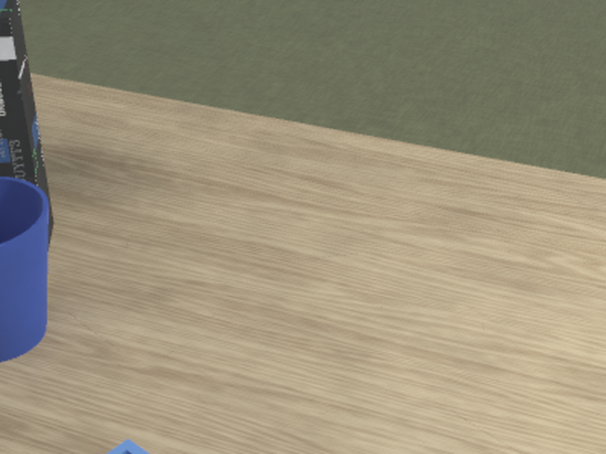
- What distance is pixel [63, 131] from the camera at, in centimetres? Return JSON.
- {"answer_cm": 99.9}
- Distance of pixel [258, 343] from the lens, in centimetres? Return JSON.
- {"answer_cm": 75.4}
- At what distance from the camera does pixel [212, 281] appear, in centimetres? Return JSON.
- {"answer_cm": 81.2}
